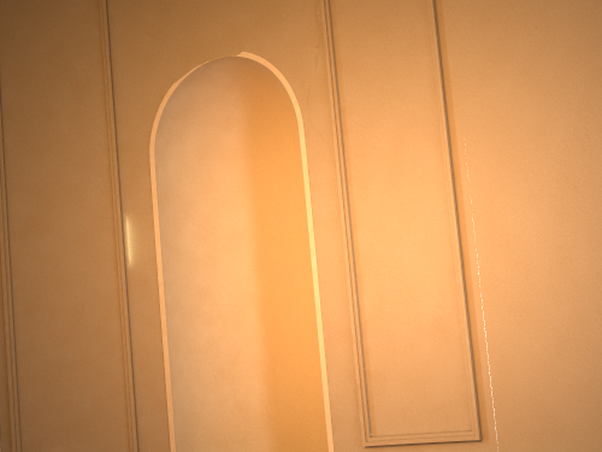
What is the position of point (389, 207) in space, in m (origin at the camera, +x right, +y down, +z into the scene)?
(0.44, -0.09, 5.32)

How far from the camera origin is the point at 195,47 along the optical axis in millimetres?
6064

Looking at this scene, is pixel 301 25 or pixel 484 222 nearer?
pixel 484 222

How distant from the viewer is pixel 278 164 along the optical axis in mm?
6266

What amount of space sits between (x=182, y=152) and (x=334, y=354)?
1588 mm

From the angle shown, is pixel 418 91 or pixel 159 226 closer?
pixel 418 91

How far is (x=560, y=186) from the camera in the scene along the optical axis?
178 inches

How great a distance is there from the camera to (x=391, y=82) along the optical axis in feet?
17.6

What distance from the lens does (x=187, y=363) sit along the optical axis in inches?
237

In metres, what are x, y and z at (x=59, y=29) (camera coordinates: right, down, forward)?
(-1.38, -1.12, 6.30)

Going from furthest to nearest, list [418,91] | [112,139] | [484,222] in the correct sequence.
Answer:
1. [112,139]
2. [418,91]
3. [484,222]

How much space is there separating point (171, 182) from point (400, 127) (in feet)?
4.99

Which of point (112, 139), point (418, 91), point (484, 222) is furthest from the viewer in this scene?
point (112, 139)

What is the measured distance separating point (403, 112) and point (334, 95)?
0.45 metres

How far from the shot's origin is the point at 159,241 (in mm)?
5992

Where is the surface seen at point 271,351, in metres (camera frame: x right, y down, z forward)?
(-0.17, 0.72, 6.17)

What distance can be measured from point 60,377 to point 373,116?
2.28 meters

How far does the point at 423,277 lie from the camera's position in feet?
16.9

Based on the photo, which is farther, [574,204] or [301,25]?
[301,25]

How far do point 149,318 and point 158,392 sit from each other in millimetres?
406

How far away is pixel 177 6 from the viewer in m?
6.14

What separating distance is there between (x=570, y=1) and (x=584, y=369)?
1550mm

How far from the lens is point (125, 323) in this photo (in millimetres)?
5965
